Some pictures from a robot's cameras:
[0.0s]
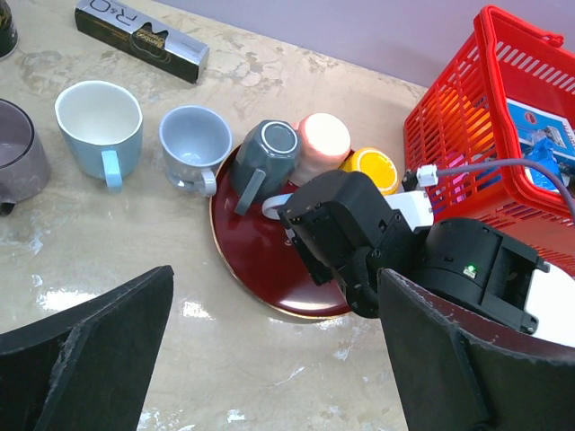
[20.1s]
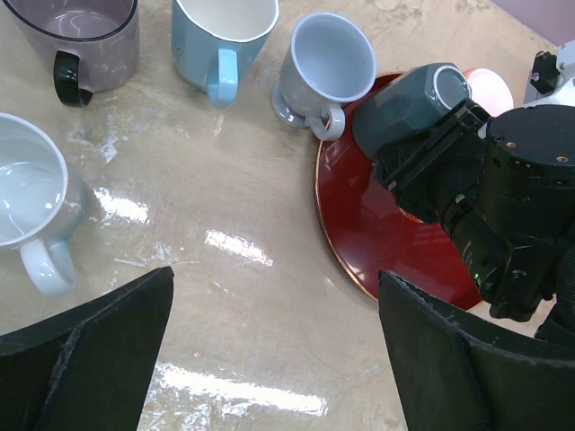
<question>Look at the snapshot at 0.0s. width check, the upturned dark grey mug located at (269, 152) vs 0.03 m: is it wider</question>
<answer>Yes</answer>
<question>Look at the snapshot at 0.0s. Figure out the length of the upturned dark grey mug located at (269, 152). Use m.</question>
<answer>0.133 m</answer>
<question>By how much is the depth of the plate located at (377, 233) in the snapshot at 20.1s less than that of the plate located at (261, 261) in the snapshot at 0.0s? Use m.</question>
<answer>0.077 m</answer>
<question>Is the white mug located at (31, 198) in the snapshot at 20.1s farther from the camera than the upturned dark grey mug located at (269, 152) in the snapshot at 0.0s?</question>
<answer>No</answer>
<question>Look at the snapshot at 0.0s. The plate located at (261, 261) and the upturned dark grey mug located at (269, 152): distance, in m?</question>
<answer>0.155 m</answer>
